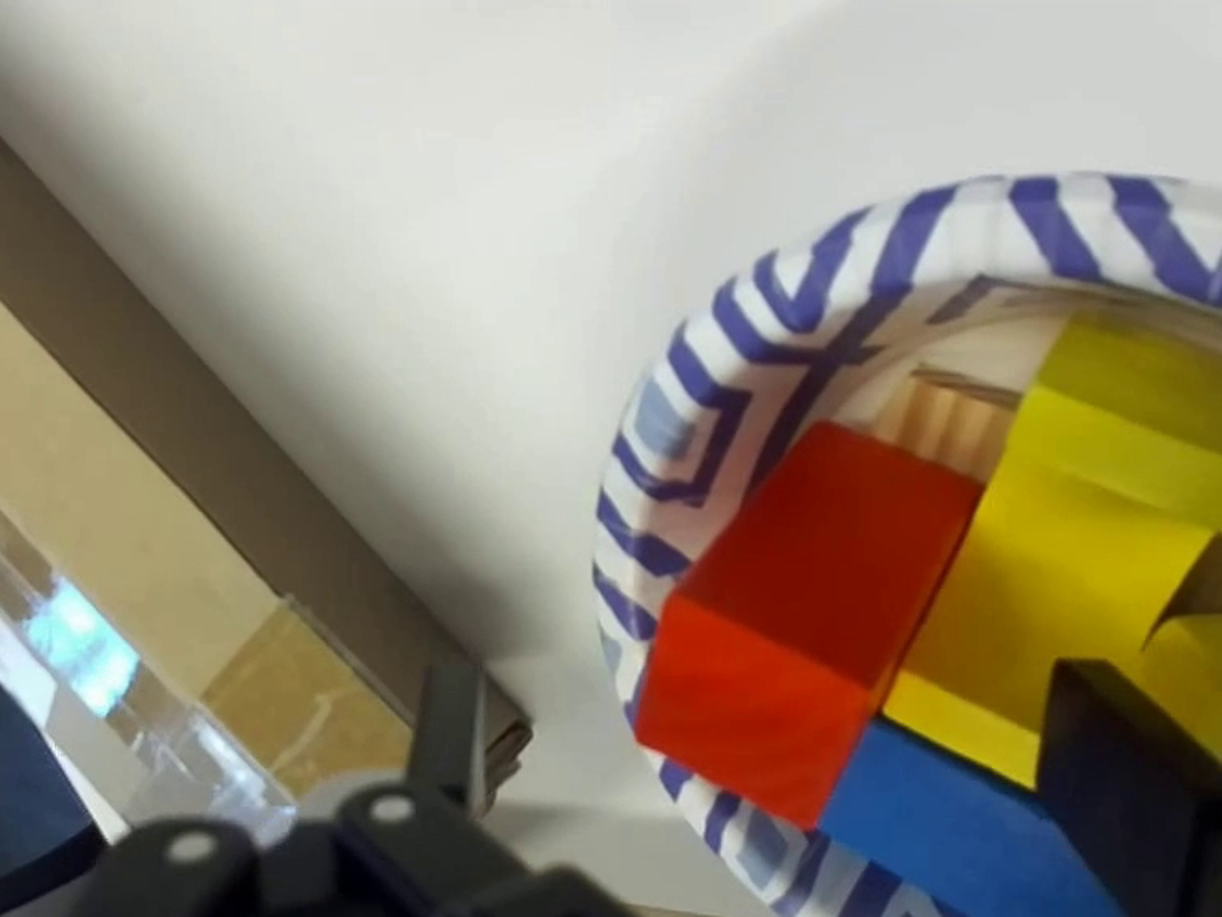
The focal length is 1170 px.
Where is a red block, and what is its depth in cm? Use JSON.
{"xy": [797, 605], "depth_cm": 16.0}
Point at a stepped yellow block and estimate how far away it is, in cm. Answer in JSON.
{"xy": [1152, 418], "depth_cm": 14.6}
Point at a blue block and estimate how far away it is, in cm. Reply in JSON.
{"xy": [925, 813], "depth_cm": 18.9}
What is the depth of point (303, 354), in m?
0.28
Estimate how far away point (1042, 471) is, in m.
0.17
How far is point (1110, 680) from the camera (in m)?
0.15
